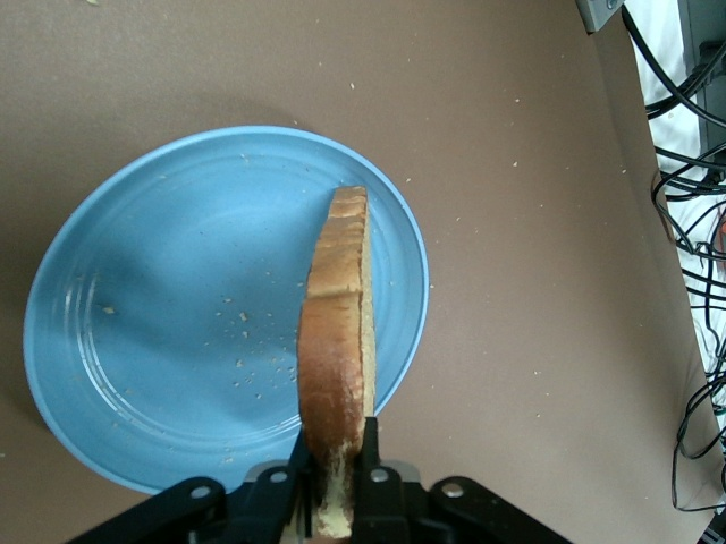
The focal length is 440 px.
How far into the scene is the spot at (565,202), counting from the camera? No need to be exact. Tell me briefly.
Answer: 35 cm, roughly.
How far does the camera sit from the bread slice @ (337,329)? No need to be exact. Tell me briefly.
Answer: About 12 cm from the camera.
Find the depth of the blue plate @ (171,319). No need to be exact. Tell me briefly.
Answer: Around 22 cm.
14 cm: is the spot at (72,418) farther than that from the camera?
Answer: yes
